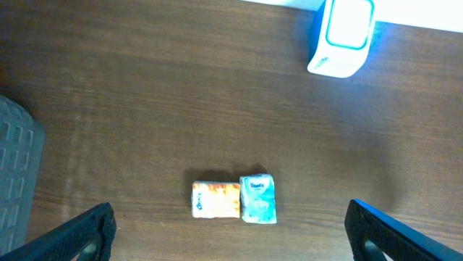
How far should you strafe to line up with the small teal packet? Roughly 40mm right.
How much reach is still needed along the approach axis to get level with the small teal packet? The small teal packet: 224mm.
